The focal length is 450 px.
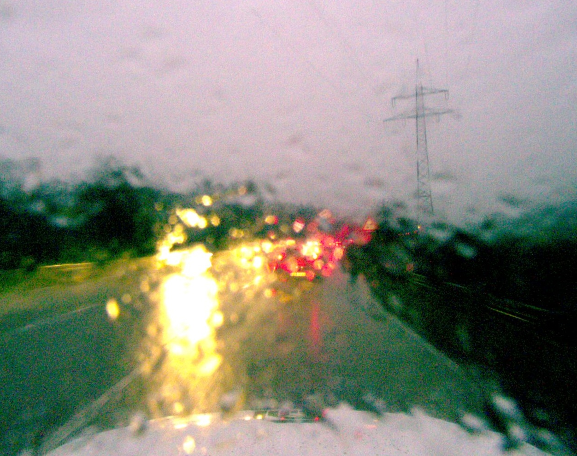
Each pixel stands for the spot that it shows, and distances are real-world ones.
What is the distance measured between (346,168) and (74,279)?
1260 centimetres

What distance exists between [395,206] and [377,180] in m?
1.36

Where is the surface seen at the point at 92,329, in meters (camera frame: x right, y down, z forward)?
(-3.37, 1.72, 7.57)

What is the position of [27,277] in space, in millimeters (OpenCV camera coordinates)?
(-10340, 1967, 17537)

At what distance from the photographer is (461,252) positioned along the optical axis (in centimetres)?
1621

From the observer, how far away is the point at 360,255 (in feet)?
66.5

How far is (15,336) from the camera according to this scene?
7554 millimetres

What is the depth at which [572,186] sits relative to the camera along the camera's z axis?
11.4 m

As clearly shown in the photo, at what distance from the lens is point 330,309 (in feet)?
32.2

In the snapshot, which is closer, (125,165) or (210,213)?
(125,165)

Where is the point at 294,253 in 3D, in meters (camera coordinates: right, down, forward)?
(0.17, 0.79, 13.90)

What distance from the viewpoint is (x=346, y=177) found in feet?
66.7

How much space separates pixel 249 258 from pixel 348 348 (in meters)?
44.0

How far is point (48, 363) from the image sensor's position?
5.67 meters

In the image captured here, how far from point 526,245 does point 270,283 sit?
780cm

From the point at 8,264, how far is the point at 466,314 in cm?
1531

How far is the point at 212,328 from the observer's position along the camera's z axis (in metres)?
7.78

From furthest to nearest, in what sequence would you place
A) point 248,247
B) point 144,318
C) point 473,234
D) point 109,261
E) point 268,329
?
point 248,247 > point 109,261 > point 473,234 > point 144,318 > point 268,329

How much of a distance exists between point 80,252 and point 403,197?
15.2m

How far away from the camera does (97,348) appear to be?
6.40 metres

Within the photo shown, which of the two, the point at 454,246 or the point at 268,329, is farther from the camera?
the point at 454,246

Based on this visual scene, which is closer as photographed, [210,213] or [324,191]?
[324,191]

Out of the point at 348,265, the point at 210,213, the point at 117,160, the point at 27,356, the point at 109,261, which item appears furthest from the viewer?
the point at 210,213
